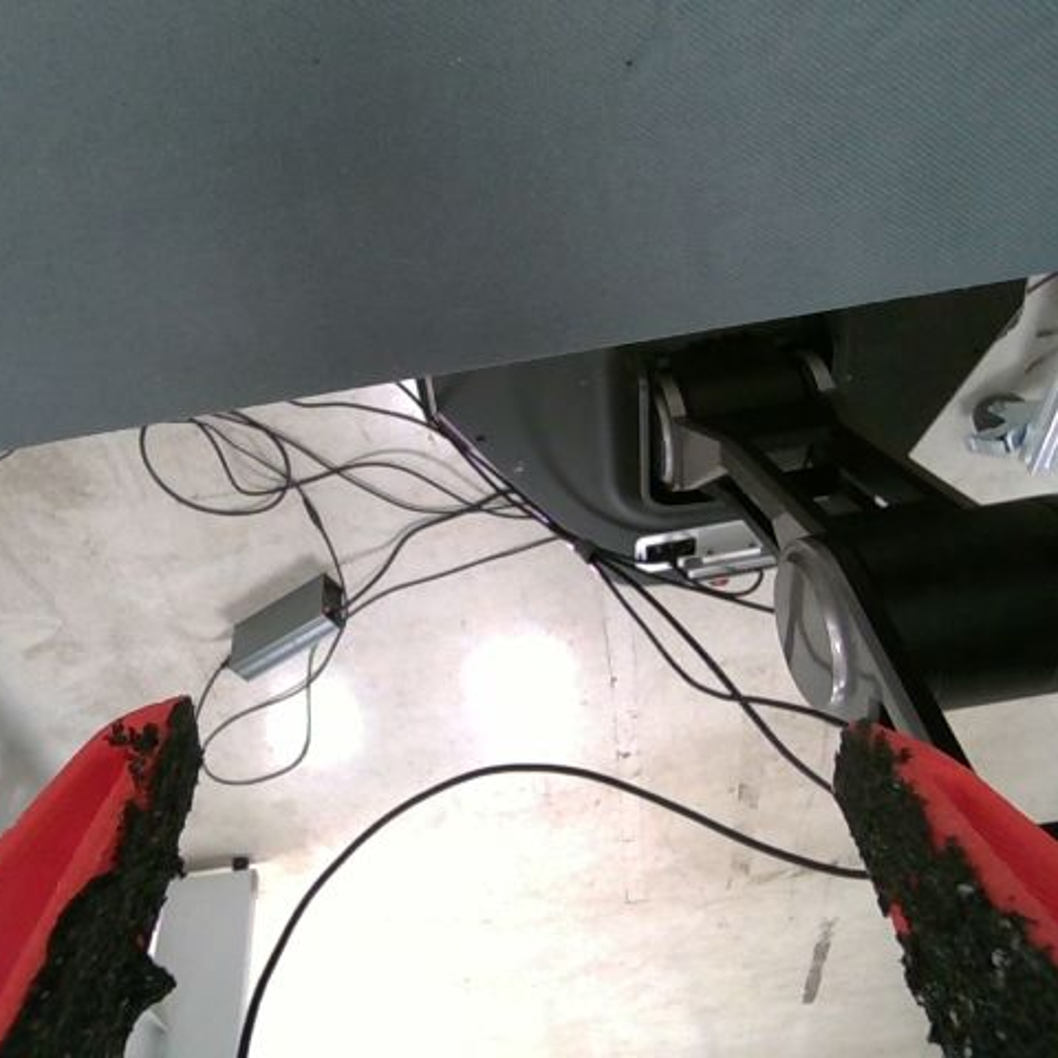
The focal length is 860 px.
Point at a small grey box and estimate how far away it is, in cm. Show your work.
Location: (305, 616)
Edges: (231, 658), (342, 595)
Apparent size = sqrt((342 - 231)^2 + (658 - 595)^2) = 128 px
True size ≈ 23.6 cm
Depth = focal length * true size / apparent size = 860 * 23.6 / 128 = 158.6 cm
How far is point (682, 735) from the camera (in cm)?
198.7
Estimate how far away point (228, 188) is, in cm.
18.9
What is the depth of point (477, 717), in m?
1.876
